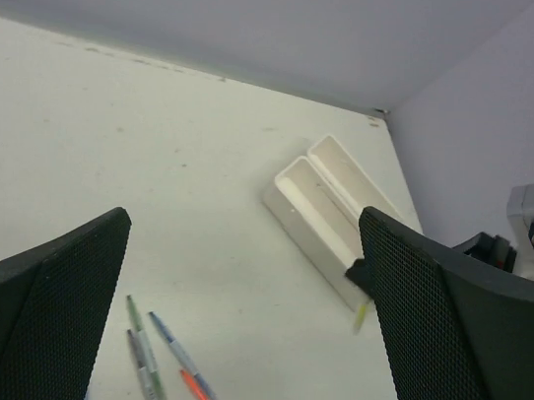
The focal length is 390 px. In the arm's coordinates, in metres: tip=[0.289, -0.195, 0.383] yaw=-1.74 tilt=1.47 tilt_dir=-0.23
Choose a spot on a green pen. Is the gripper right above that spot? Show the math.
Green pen: at (144, 343)
Spot straight below the gripper: (85, 367)
Offset right in the image ~ 0.058 m
Offset up in the image ~ 0.029 m
Image right, in the arm's axes = (cos(yaw), sin(yaw)) = (cos(-1.74), sin(-1.74)) = (-0.168, -0.986)
Image up, in the arm's axes = (-sin(yaw), cos(yaw)) = (0.986, -0.168)
Move = offset right * image right + offset up * image up = 0.058 * (-0.168, -0.986) + 0.029 * (0.986, -0.168) = (0.019, -0.062) m
Goal = tip + move = (0.289, -0.195) + (0.019, -0.062) = (0.308, -0.257) m
Length of the move = sqrt(0.019**2 + (-0.062)**2) = 0.065 m
Lined up (within 0.02 m)? 0.065 >= 0.02, so no
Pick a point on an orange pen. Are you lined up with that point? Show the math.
Orange pen: at (190, 381)
Spot straight below the gripper: (85, 367)
Offset right in the image ~ 0.121 m
Offset up in the image ~ -0.008 m
Image right, in the arm's axes = (cos(yaw), sin(yaw)) = (cos(-1.74), sin(-1.74)) = (-0.168, -0.986)
Image up, in the arm's axes = (-sin(yaw), cos(yaw)) = (0.986, -0.168)
Move = offset right * image right + offset up * image up = 0.121 * (-0.168, -0.986) + (-0.008) * (0.986, -0.168) = (-0.028, -0.118) m
Goal = tip + move = (0.289, -0.195) + (-0.028, -0.118) = (0.261, -0.313) m
Length of the move = sqrt((-0.028)**2 + (-0.118)**2) = 0.121 m
Lined up (within 0.02 m)? 0.121 >= 0.02, so no
